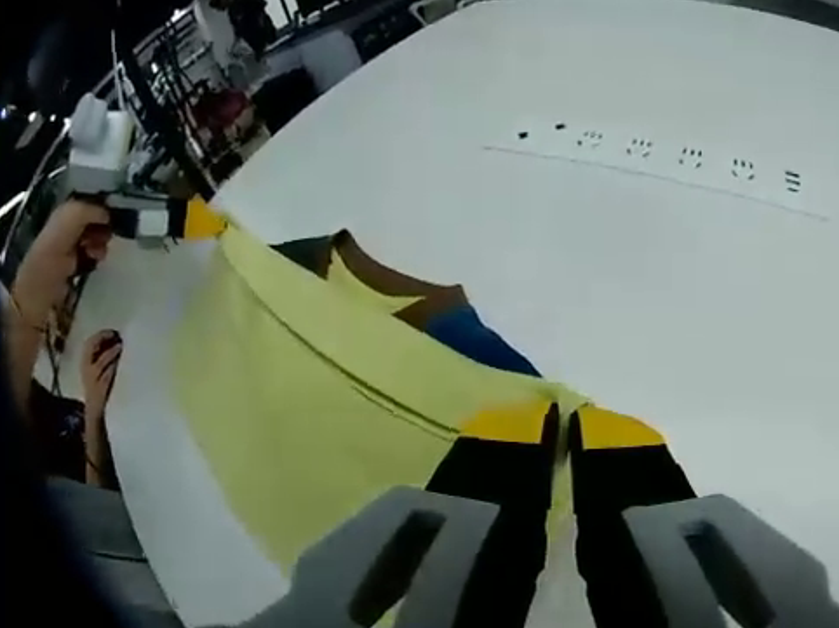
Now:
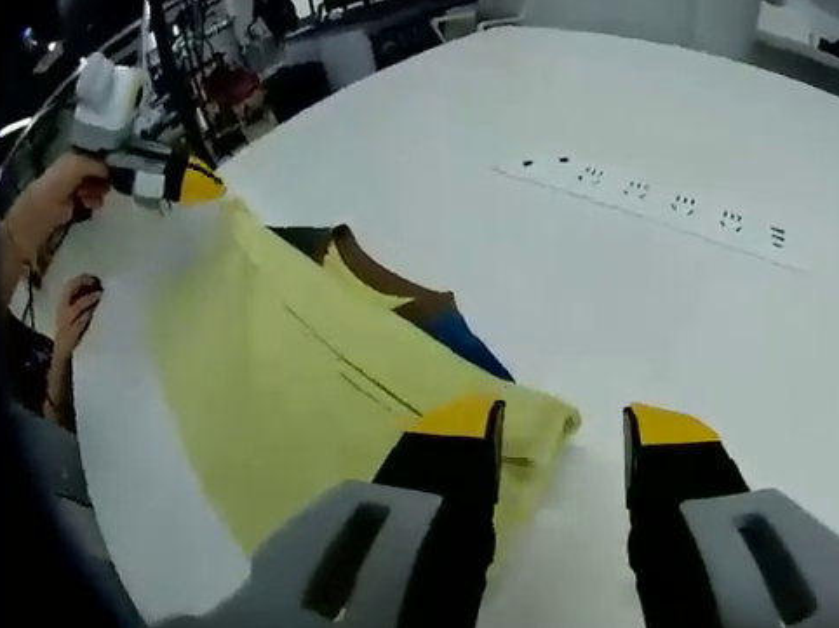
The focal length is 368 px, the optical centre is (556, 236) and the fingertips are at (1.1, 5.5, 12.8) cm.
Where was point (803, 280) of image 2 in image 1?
[818, 224]
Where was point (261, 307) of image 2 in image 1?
[273, 332]
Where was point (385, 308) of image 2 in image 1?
[391, 313]
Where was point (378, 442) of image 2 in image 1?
[406, 457]
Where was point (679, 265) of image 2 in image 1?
[693, 222]
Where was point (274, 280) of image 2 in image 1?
[281, 302]
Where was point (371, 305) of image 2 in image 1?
[378, 311]
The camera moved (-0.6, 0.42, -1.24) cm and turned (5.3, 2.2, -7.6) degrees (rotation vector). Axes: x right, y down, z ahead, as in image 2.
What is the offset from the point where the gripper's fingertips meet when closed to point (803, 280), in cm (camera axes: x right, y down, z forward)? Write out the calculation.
In image 1: (818, 224)
Lens distortion: too large to triangulate
Depth by eye ≈ 22.7 cm
Right of the camera ≈ 18.3 cm
Down from the camera ≈ 3.3 cm
From the fingertips = (right, down, depth) − fingertips = (18.3, 3.3, 22.7) − (1.1, 5.5, 12.8) = (17.2, -2.2, 9.9) cm
Would the fingertips close on that exact spot? no
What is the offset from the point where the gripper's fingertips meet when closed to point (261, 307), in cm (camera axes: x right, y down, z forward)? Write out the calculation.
In image 1: (273, 332)
Lens distortion: noticeable, but triangulation still works here
With the camera's turn undone = (273, 332) rotated by (-5.3, -2.2, 7.6) degrees = (229, 331)
Parallax in x = 229 − 261 = -32 px
Pixels from centre = 229 − 556 = -327 px
Depth = (focal length × move right − pixels from centre × move ahead) / parallax = (368 × (-0.6) − (-327) × (-1.24)) / (-32) = (-220.8 − 405.48) / (-32) = -626.28 / (-32) = 19.6 cm
Right of the camera ≈ -21.0 cm
Down from the camera ≈ 5.0 cm
From the fingertips = (right, down, depth) − fingertips = (-21.0, 5.0, 19.6) − (1.1, 5.5, 12.8) = (-22.1, -0.5, 6.8) cm
Would the fingertips close on that exact spot? no
